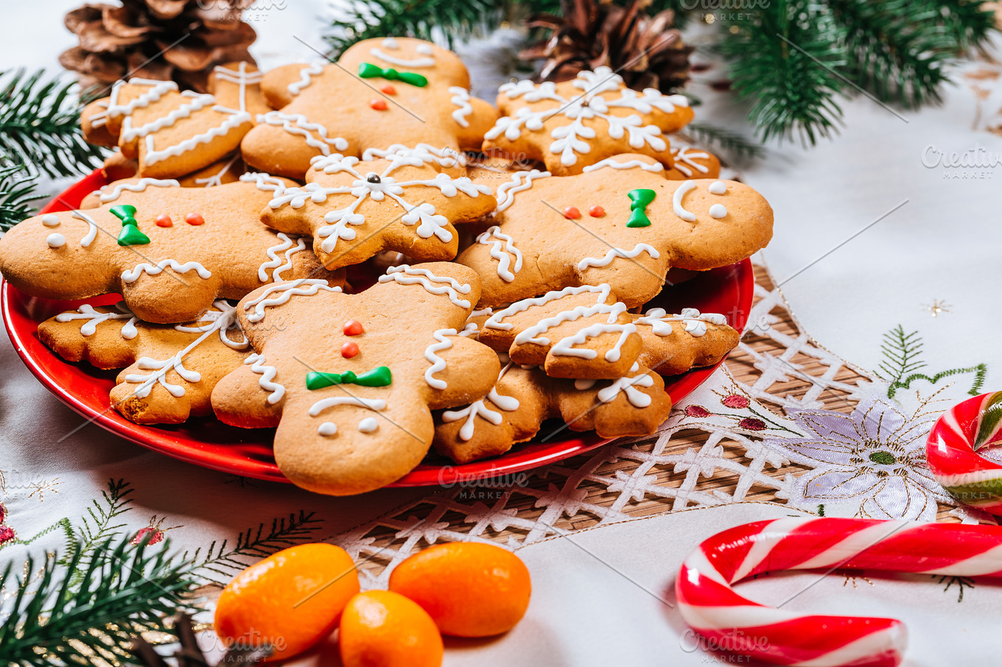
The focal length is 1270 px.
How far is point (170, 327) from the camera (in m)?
0.446
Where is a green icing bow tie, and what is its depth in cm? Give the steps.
Location: (350, 378)
Edges: (306, 380), (392, 377)
Apparent size = √((392 - 306)² + (380 - 377)²) = 86 px
Physical size ≈ 2.7 cm
Depth = focal length × physical size / apparent size = 1270 × 2.7 / 86 = 39.9 cm
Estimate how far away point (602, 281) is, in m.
0.442
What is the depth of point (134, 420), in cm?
41.6
